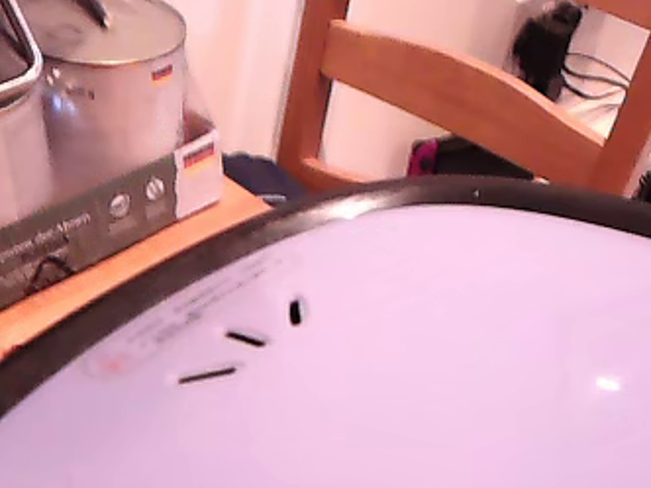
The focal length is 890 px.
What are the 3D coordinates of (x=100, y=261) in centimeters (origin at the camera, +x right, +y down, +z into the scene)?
(-14.2, 1.2, 56.7)

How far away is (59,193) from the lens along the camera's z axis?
0.53 meters

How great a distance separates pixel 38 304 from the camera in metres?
0.53

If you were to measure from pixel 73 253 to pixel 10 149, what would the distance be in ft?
0.27

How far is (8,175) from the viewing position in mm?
493

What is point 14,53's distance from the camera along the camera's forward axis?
0.51 meters

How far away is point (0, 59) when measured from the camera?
1.656 ft

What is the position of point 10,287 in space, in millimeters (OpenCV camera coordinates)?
(-181, 25, 518)

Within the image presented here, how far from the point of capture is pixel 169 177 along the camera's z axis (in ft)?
1.94

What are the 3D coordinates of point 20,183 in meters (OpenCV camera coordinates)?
(-0.168, -0.033, 0.502)

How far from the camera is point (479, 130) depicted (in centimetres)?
79.1

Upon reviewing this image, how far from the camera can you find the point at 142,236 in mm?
588

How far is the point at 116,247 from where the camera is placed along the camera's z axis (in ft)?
1.88
